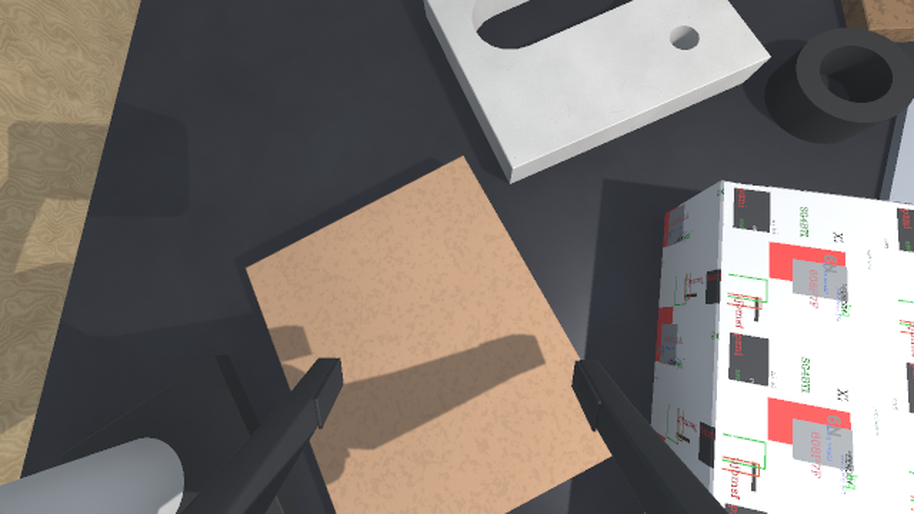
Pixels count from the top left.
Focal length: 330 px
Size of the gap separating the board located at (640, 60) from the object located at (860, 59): 1.2cm
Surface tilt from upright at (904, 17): 90 degrees
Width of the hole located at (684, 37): 1.5cm
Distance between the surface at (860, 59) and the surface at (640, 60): 11.0cm
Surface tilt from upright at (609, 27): 90 degrees
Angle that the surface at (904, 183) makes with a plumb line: 90 degrees
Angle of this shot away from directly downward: 12 degrees
